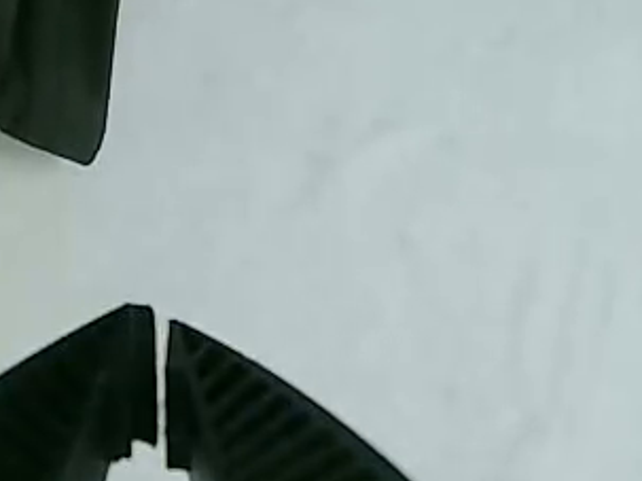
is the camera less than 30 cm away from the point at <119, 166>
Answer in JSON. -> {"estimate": true}
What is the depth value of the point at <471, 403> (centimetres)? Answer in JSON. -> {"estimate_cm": 21.0}
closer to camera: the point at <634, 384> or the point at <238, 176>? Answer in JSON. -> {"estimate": "point at <238, 176>"}
